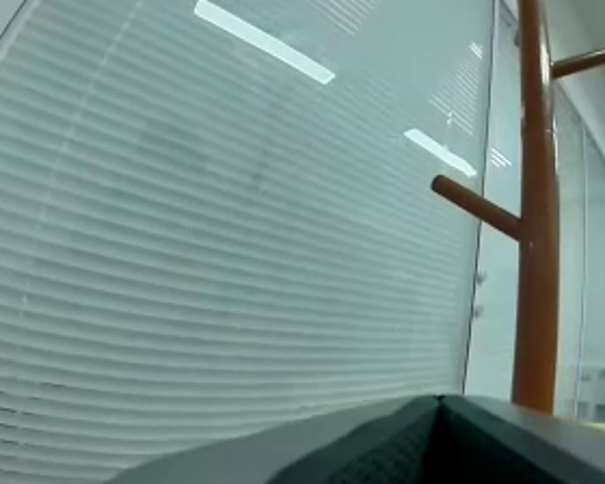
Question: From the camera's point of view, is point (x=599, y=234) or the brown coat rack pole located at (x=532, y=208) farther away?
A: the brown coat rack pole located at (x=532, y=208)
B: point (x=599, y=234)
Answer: B

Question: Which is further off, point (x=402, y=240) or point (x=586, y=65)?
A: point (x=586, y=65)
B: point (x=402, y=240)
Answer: B

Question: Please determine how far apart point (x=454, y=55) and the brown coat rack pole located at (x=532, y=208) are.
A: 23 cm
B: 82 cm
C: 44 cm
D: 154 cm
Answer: B

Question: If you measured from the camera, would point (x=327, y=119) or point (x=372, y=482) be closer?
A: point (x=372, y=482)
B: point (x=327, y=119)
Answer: A

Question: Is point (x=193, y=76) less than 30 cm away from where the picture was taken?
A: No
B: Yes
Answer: A

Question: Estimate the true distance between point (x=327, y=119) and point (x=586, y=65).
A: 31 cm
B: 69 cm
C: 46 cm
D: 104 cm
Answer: C

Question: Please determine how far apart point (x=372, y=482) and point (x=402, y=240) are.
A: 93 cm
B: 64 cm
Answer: B

